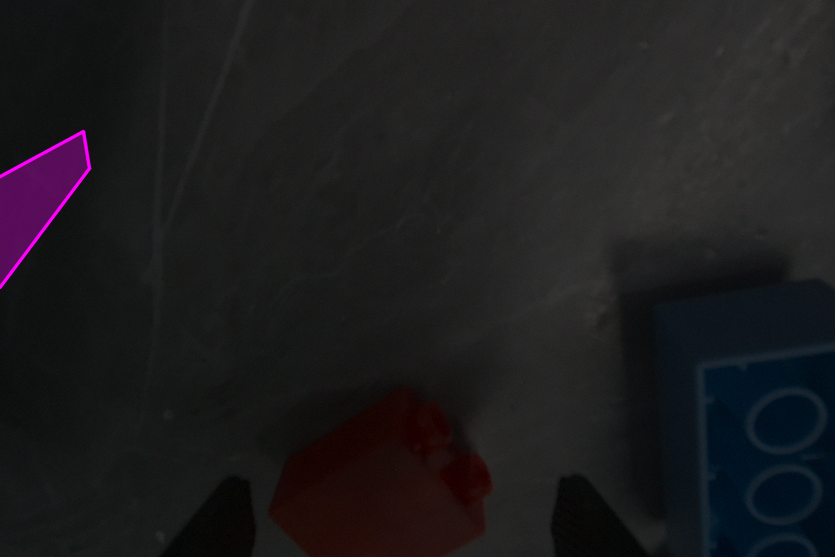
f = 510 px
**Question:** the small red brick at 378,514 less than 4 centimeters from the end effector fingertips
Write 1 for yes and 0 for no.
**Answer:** 1

